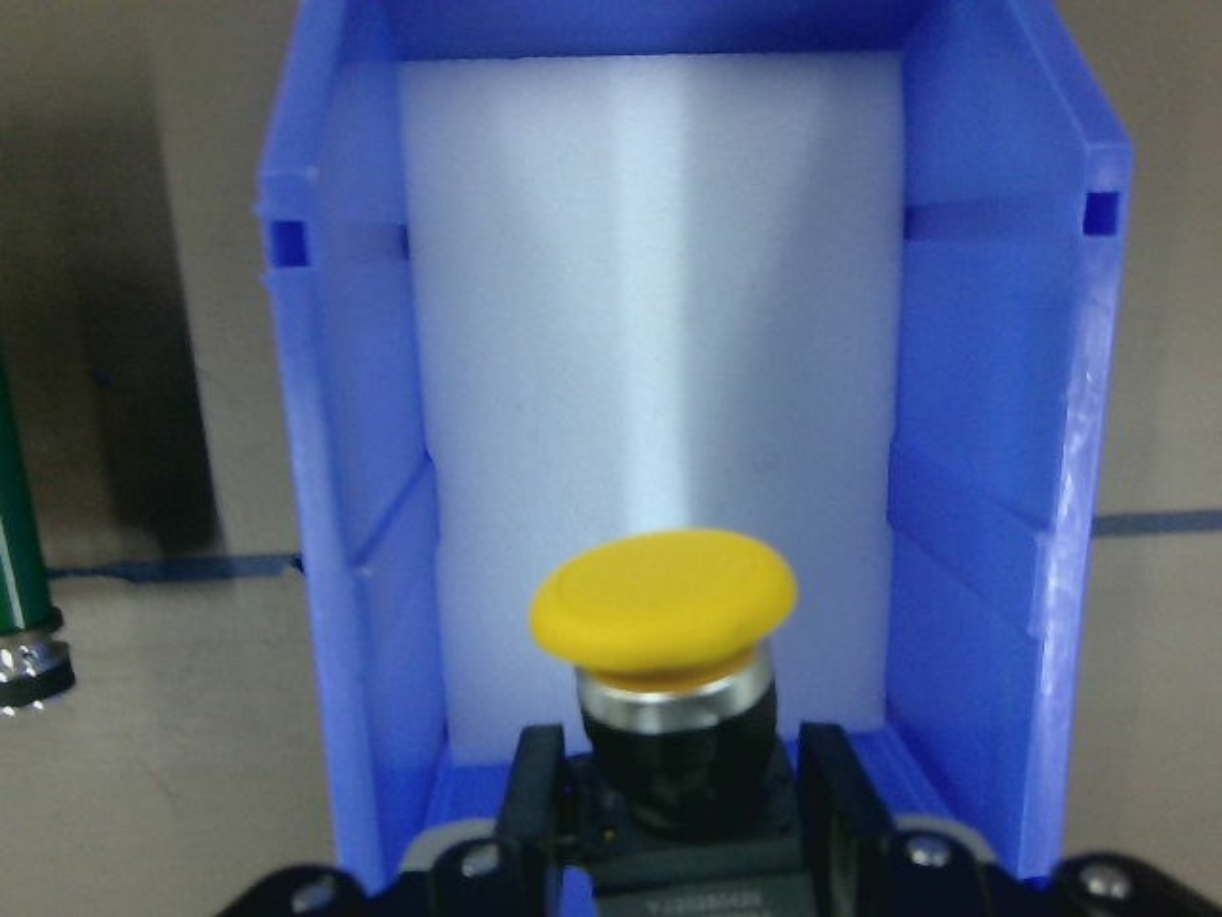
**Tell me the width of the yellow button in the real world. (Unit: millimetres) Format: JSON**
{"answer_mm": 43}

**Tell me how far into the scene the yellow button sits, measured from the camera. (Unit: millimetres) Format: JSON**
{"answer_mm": 134}

